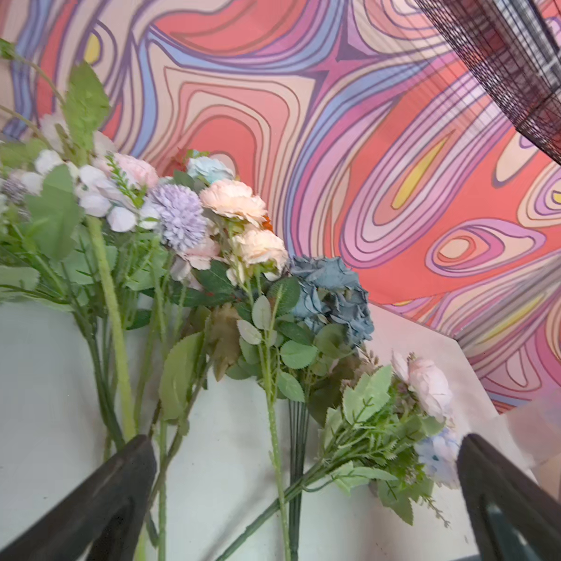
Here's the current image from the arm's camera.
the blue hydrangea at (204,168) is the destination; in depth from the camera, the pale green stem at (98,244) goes farther
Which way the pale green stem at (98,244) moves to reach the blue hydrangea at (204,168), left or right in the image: right.
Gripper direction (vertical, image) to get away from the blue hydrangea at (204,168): down.
